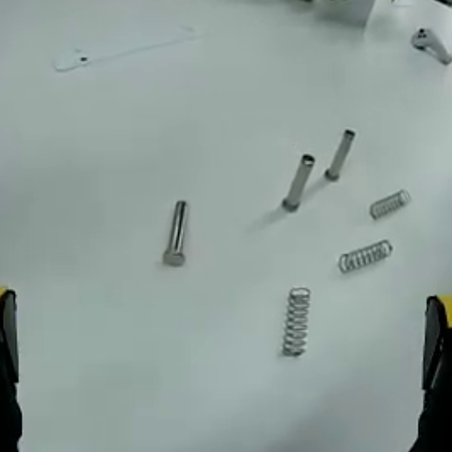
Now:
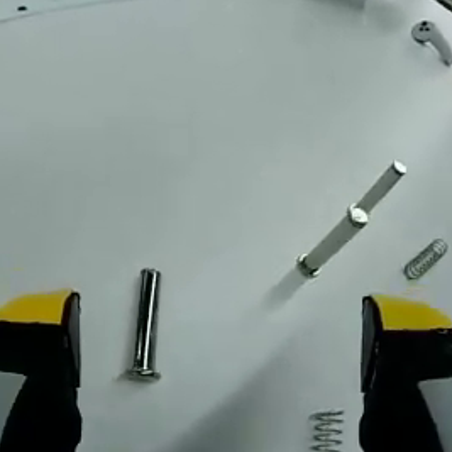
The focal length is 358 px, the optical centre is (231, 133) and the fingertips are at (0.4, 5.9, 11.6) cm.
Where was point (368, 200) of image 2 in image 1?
[336, 161]
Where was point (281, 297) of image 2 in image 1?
[270, 221]
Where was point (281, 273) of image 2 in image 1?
[271, 208]
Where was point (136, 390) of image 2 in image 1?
[171, 269]
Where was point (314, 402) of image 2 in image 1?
[289, 287]
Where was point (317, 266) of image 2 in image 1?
[296, 204]
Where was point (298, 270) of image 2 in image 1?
[283, 206]
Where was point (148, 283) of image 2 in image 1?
[181, 209]
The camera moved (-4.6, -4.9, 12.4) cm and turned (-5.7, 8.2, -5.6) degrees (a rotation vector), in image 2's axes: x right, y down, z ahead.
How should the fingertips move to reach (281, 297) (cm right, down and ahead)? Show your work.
Same point in image 1: (270, 221)
Lens distortion: too large to triangulate
Depth ≈ 19.4 cm
Right of the camera ≈ 3.0 cm
Down from the camera ≈ 9.6 cm
Offset = (right, down, depth) - fingertips = (3.0, 9.6, 19.4) - (0.4, 5.9, 11.6) = (2.6, 3.7, 7.8) cm
Would closing now pinch that exact spot? no
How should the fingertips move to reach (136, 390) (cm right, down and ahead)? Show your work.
Same point in image 1: (171, 269)
Lens distortion: too large to triangulate
Depth ≈ 13.3 cm
Right of the camera ≈ -4.5 cm
Down from the camera ≈ 12.1 cm
Offset = (right, down, depth) - fingertips = (-4.5, 12.1, 13.3) - (0.4, 5.9, 11.6) = (-4.9, 6.2, 1.7) cm
Would closing now pinch that exact spot? no
